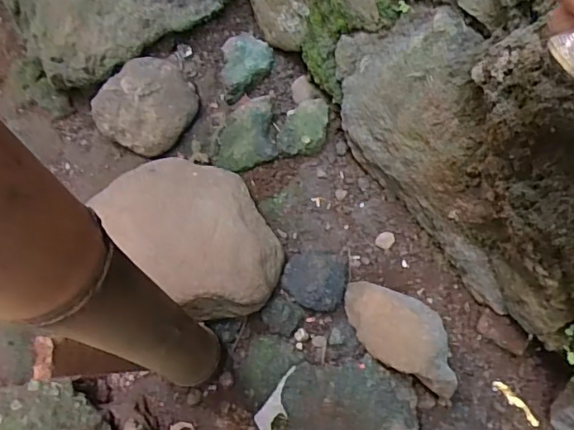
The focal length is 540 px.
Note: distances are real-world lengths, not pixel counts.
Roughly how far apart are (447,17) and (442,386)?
32.9 centimetres

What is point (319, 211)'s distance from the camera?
66.7 centimetres

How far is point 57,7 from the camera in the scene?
0.804m

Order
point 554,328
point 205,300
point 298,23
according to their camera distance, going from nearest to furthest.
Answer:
point 554,328 < point 205,300 < point 298,23

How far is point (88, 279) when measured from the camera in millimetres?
241

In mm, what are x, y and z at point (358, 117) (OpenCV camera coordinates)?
(82, -112, 620)

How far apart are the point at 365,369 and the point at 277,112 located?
37.1 cm

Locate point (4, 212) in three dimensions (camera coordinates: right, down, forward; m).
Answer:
(-0.092, -0.001, 0.175)

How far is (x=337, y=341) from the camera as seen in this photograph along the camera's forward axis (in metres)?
0.593

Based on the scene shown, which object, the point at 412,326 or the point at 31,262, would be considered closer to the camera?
the point at 31,262

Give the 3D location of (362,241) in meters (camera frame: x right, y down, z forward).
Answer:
(0.090, 0.031, 0.641)

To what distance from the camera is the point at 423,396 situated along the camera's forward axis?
0.544m

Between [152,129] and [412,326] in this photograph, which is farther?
[152,129]

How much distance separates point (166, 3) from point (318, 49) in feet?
0.851

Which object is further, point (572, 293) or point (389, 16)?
point (389, 16)

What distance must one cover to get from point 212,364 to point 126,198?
0.225 m

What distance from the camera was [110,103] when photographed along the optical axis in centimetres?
73.2

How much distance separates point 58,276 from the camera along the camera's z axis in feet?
0.733

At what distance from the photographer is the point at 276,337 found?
0.603m

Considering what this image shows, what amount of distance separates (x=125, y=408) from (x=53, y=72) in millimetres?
480

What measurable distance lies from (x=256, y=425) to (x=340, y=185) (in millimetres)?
298

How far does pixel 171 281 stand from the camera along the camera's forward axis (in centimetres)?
58.0

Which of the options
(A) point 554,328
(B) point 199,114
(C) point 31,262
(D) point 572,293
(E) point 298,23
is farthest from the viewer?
(B) point 199,114
